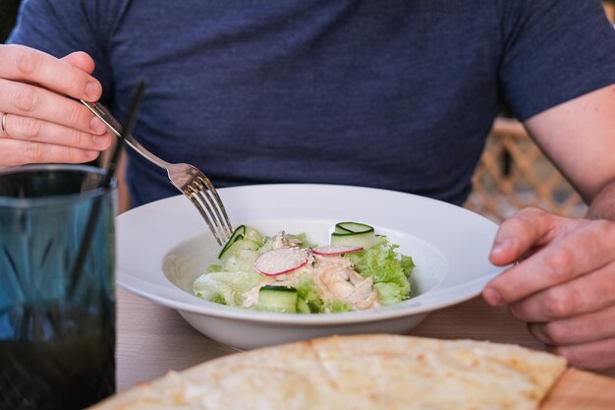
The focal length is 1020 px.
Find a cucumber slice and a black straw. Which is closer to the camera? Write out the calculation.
Cucumber slice: pixel (354, 239), depth ≈ 76.8 cm
Black straw: pixel (106, 183), depth ≈ 54.5 cm
Depths: 54.5 < 76.8
Closer: black straw
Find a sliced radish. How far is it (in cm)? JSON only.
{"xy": [281, 261], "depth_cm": 71.6}
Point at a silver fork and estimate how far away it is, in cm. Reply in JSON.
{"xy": [181, 180], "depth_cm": 80.7}
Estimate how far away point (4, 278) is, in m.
0.556
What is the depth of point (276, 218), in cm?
83.1
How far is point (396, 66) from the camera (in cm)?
101.5
